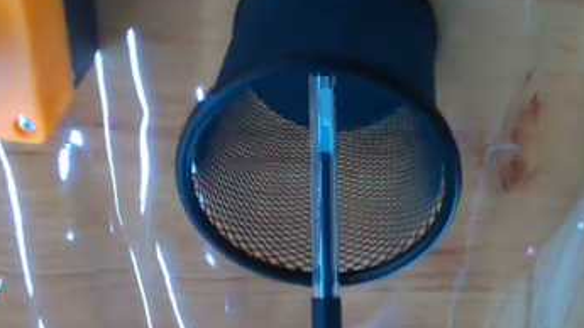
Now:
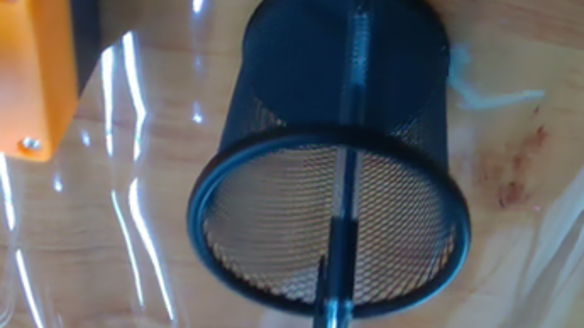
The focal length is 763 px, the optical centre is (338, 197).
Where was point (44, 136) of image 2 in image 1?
[38, 115]
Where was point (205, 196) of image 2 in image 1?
[194, 140]
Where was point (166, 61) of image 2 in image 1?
[163, 54]
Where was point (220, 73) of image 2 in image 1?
[214, 63]
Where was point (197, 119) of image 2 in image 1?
hidden
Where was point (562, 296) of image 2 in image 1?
[581, 289]
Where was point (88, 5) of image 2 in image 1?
out of view
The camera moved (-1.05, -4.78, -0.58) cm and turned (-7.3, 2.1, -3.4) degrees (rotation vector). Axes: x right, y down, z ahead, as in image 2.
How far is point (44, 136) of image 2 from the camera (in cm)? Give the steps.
Same point in image 1: (38, 115)
Lens distortion: small
Without the rotation = (38, 115) rotated by (7.3, -2.1, 3.4) degrees = (6, -7)
Parallax in y = -7 − 136 = -143 px
Pixels from centre = -7 − 197 = -204 px
Depth = (focal length × move down − pixels from centre × move ahead) ÷ parallax = (763 × (-4.78) − (-204) × (-0.58)) ÷ (-143) = (-3647.14 − 118.32) ÷ (-143) = -3765.46 ÷ (-143) = 26.3 cm
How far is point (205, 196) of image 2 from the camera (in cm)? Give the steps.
Same point in image 1: (194, 140)
Lens distortion: small
Without the rotation = (194, 140) rotated by (7.3, -2.1, 3.4) degrees = (168, 30)
Parallax in y = 30 − 196 = -166 px
Pixels from centre = 30 − 197 = -167 px
Depth = (focal length × move down − pixels from centre × move ahead) ÷ parallax = (763 × (-4.78) − (-167) × (-0.58)) ÷ (-166) = (-3647.14 − 96.86) ÷ (-166) = -3744 ÷ (-166) = 22.6 cm
